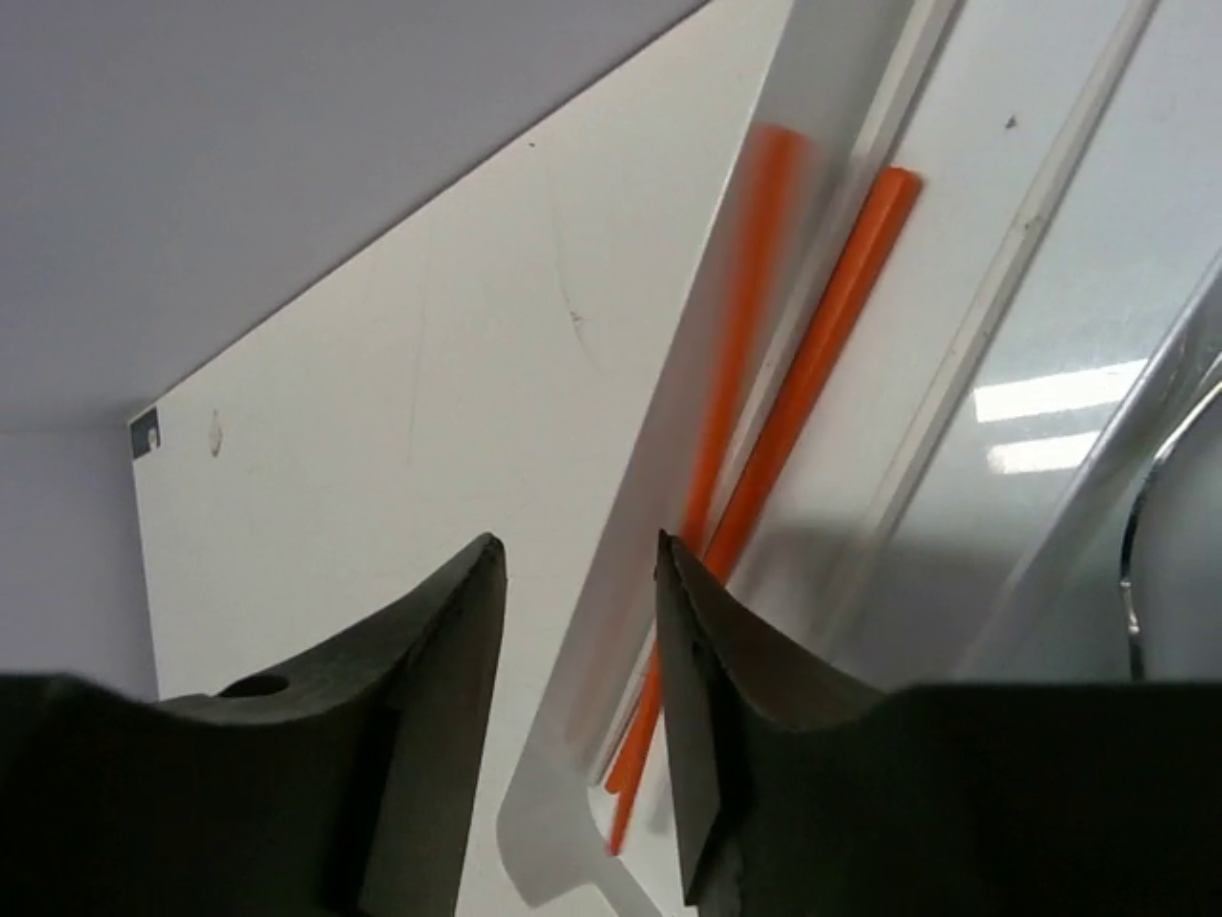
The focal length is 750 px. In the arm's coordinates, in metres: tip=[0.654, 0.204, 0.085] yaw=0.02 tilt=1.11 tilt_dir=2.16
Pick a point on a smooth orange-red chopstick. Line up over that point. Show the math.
Smooth orange-red chopstick: pixel (892, 195)
Going straight down, the gripper lands at: (750, 533)
Offset right in the image ≈ 0.038 m
Offset up in the image ≈ 0.072 m
Image right, in the arm's axes = (cos(yaw), sin(yaw)) = (cos(0.02), sin(0.02)) = (1.000, 0.020)
Image up, in the arm's axes = (-sin(yaw), cos(yaw)) = (-0.020, 1.000)
Move = offset right × image right + offset up × image up = 0.038 × (1.000, 0.020) + 0.072 × (-0.020, 1.000) = (0.037, 0.073) m
New position = tip + move = (0.654, 0.204) + (0.037, 0.073) = (0.691, 0.277) m
Distance to move = √(0.037² + 0.073²) = 0.082 m
Lined up to begin with (within 0.02 m)? 0.082 ≥ 0.02, so no
